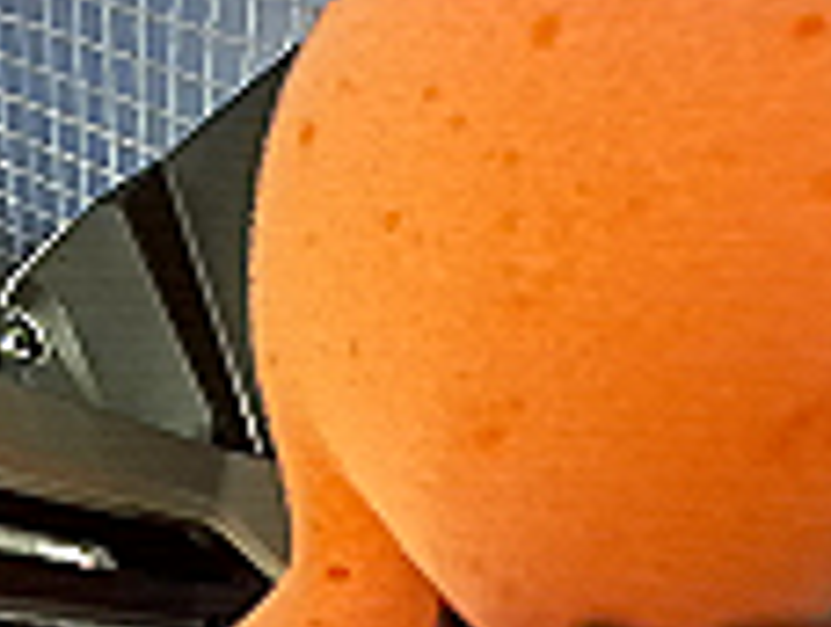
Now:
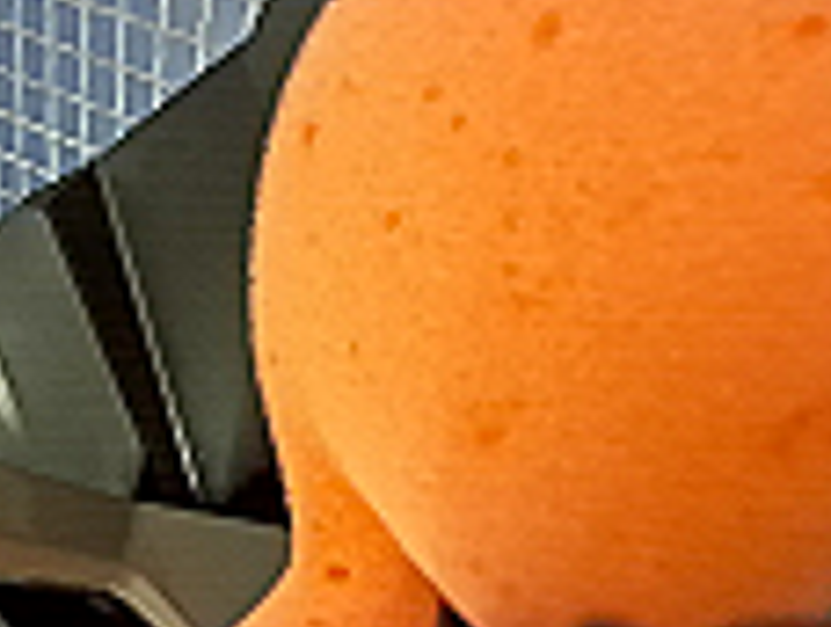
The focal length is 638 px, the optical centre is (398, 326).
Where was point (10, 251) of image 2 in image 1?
[89, 243]
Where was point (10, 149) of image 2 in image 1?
[70, 150]
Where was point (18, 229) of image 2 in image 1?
[95, 223]
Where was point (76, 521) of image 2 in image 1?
[178, 460]
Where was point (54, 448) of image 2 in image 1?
[131, 420]
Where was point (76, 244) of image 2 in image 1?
[148, 233]
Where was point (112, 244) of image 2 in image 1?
[179, 233]
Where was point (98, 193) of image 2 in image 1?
[164, 188]
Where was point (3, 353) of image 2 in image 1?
[83, 333]
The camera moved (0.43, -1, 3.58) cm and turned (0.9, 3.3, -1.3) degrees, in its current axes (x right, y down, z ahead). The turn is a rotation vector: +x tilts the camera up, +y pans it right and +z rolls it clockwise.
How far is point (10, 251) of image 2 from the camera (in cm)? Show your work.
In image 1: (89, 243)
Lens distortion: small
With the camera's turn undone = (89, 243) rotated by (-0.9, -3.3, 1.3) degrees = (45, 243)
Disparity in x = 45 - 10 = 35 px
Pixels from centre = 45 - 398 = -353 px
Depth = (focal length * move right - pixels from centre * move ahead) / disparity = (638 * 0.43 - (-353) * 3.58) / 35 = (274.34 - (-1263.74)) / 35 = 1538.08 / 35 = 43.9 cm
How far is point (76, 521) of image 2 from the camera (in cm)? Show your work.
In image 1: (178, 460)
Lens distortion: small
With the camera's turn undone = (178, 460) rotated by (-0.9, -3.3, 1.3) degrees = (132, 468)
Disparity in x = 132 - 76 = 56 px
Pixels from centre = 132 - 398 = -266 px
Depth = (focal length * move right - pixels from centre * move ahead) / disparity = (638 * 0.43 - (-266) * 3.58) / 56 = (274.34 - (-952.28)) / 56 = 1226.62 / 56 = 21.9 cm
